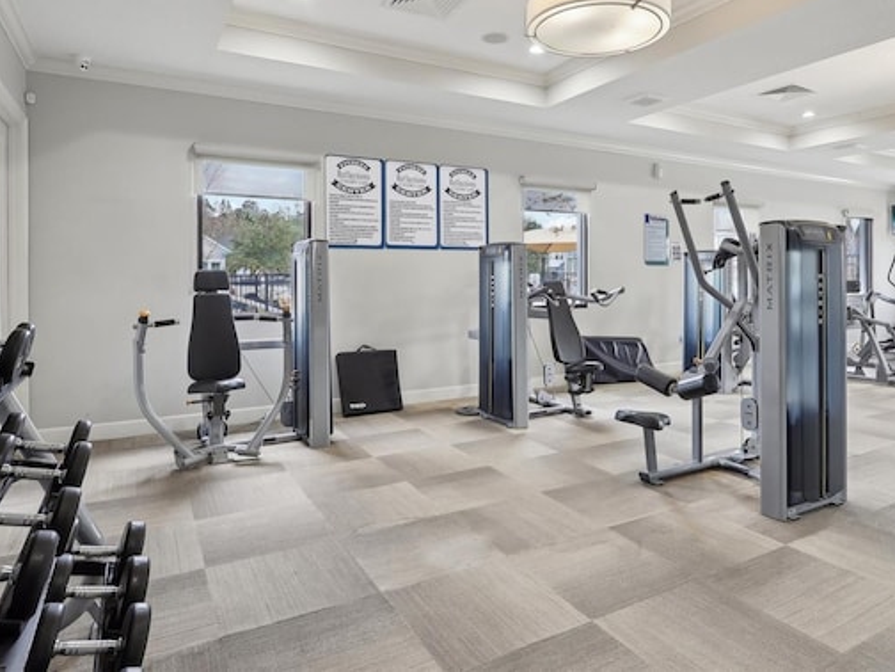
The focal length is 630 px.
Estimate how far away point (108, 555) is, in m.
1.708
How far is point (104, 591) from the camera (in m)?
1.492
